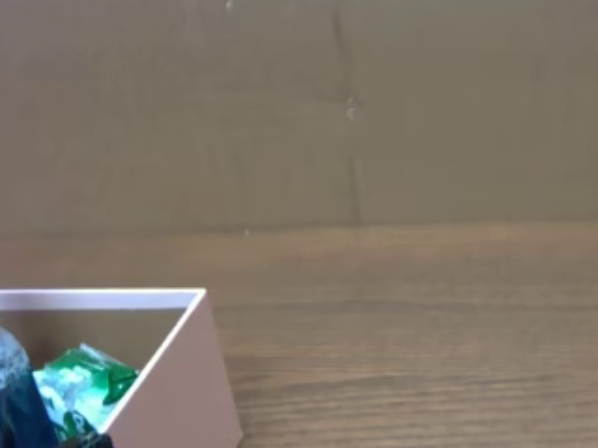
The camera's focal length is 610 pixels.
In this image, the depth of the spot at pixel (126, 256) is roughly 25 inches.
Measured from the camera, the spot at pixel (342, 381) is 16 inches away.
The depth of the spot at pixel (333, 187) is 25 inches.
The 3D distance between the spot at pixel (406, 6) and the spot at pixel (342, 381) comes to 13 inches.
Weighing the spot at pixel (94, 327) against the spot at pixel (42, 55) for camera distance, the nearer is the spot at pixel (94, 327).
